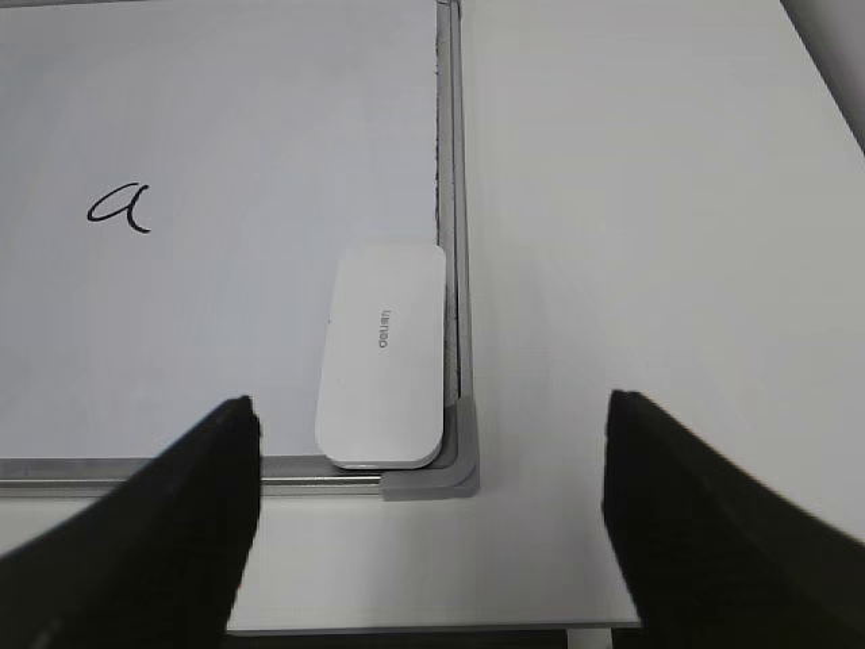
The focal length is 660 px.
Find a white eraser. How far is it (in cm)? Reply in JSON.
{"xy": [380, 418], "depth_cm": 33.3}
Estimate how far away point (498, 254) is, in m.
0.423
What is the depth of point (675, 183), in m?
0.452
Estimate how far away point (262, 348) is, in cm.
38.7
